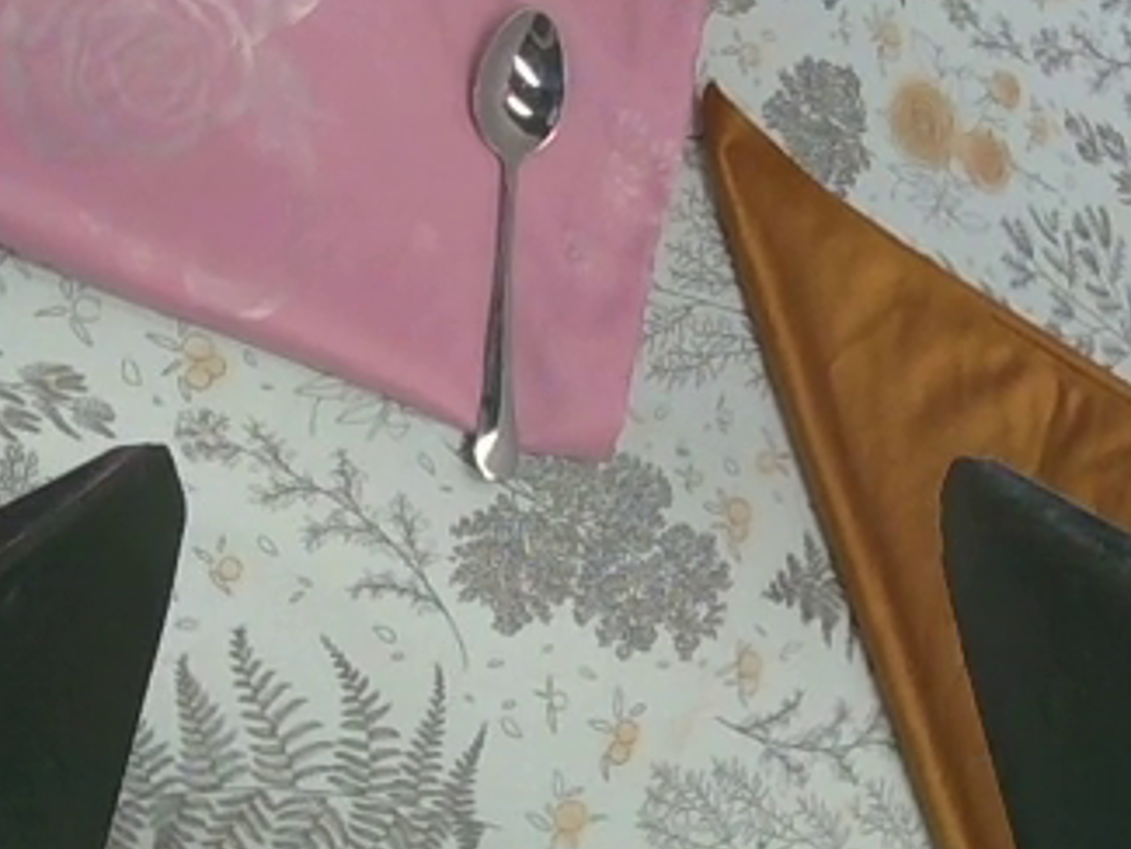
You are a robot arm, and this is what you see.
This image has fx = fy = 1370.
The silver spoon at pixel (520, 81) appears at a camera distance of 48.8 cm.
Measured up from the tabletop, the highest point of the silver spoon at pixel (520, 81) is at 2.0 cm.
